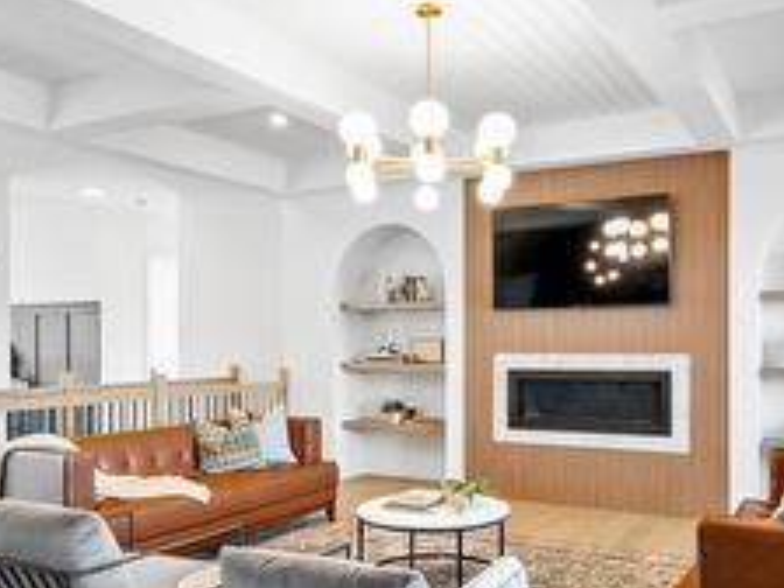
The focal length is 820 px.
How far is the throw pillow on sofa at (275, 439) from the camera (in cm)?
562.3
